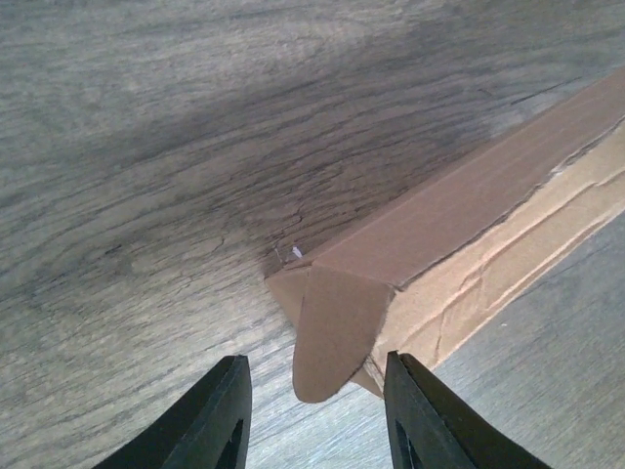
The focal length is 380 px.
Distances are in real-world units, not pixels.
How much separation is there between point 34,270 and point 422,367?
7.20 inches

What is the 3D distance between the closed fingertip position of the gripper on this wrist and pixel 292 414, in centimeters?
12.5

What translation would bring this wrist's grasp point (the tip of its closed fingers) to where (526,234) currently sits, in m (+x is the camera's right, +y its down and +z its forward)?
(0.078, -0.036, 0.048)

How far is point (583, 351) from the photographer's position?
10.39 inches

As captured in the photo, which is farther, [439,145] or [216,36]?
[439,145]

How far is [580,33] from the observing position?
297 mm

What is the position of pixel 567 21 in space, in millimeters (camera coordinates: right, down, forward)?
(196, -168, 295)

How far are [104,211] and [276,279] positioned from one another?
0.092 meters

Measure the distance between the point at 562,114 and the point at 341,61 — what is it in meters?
0.132

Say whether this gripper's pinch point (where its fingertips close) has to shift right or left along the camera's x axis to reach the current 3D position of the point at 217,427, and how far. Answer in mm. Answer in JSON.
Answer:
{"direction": "left", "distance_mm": 18}

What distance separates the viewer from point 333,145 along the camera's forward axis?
0.748 feet

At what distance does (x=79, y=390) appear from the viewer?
178mm

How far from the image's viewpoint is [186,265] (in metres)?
0.197

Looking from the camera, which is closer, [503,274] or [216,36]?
[503,274]

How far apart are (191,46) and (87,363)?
173mm

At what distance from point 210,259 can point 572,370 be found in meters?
0.252

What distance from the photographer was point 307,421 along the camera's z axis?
206 millimetres

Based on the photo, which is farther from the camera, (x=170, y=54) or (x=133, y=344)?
(x=170, y=54)

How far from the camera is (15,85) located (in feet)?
0.604

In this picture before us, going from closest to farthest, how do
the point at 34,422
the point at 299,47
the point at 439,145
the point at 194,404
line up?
the point at 194,404
the point at 34,422
the point at 299,47
the point at 439,145

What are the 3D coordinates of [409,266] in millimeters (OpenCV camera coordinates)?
(23, 7, 95)

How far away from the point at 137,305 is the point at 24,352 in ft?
0.167

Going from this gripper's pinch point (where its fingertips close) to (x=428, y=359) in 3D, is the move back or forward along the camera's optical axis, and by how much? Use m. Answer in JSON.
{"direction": "forward", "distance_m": 0.032}

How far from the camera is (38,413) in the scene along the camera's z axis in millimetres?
172

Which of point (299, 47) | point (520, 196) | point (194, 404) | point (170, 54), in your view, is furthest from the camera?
point (299, 47)

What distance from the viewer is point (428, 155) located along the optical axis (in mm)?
245

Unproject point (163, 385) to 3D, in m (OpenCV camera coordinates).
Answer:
(-0.076, 0.073, 0.188)
